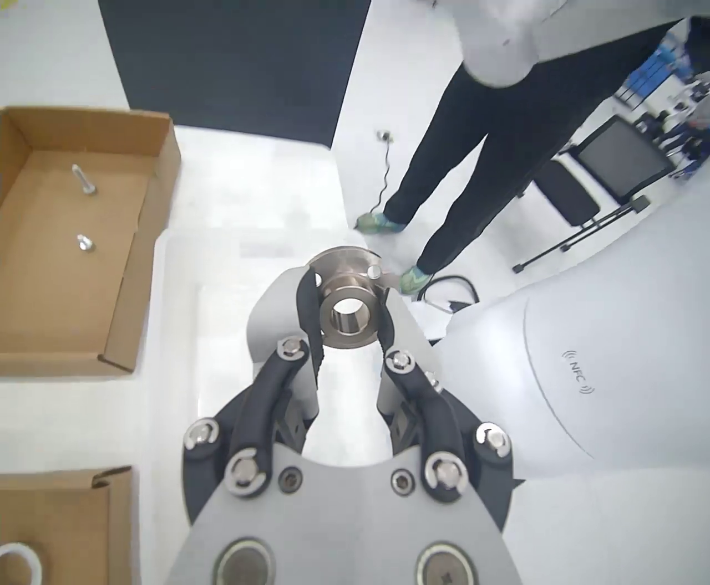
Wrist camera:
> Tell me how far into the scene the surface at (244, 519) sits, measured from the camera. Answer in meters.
Around 0.05 meters.
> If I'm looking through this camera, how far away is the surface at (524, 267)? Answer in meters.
Around 1.61 meters.
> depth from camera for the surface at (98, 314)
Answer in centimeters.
Maybe 27 centimeters.
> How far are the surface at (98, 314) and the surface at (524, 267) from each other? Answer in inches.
Roughly 76 inches in a straight line.
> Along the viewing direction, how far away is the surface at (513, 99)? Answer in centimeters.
Close to 60 centimeters.
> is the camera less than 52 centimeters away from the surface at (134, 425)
yes
